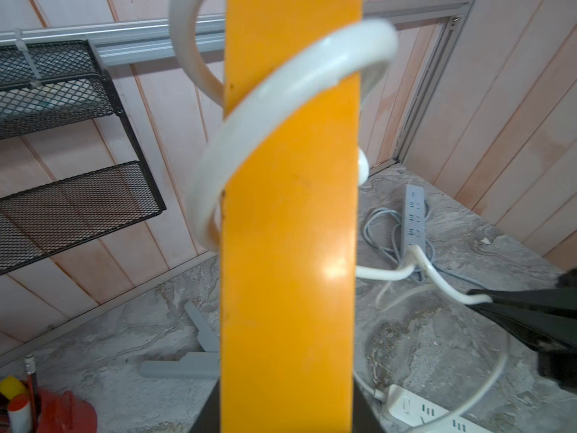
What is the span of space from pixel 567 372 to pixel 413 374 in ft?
0.701

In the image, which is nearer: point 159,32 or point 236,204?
point 236,204

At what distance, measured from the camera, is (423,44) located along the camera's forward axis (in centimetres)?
59.2

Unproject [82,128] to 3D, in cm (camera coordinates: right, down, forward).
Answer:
(-24.5, -9.7, 28.5)

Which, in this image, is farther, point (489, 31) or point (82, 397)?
point (489, 31)

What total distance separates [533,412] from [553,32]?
637 mm

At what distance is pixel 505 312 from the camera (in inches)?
8.86

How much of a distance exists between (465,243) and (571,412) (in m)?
0.301

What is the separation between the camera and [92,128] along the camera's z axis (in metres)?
0.292

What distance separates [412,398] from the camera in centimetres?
35.5

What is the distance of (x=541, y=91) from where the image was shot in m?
0.524

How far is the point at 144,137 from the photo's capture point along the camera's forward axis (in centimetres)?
33.5

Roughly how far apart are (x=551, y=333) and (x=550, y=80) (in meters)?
0.558

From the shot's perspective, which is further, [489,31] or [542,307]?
[489,31]

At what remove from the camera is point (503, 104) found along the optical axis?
1.891 feet

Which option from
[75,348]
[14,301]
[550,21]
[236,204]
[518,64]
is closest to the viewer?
[236,204]

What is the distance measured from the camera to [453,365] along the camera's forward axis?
1.334 ft

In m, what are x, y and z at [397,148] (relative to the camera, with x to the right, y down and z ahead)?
(0.348, -0.203, 0.790)

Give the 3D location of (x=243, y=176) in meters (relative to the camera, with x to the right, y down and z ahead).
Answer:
(-0.010, -0.008, 0.053)

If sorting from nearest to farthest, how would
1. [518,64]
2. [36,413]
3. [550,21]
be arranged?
[36,413], [550,21], [518,64]

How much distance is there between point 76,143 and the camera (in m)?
0.289

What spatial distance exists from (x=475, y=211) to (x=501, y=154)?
0.163 meters

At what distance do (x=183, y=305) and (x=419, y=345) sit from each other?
0.430 meters
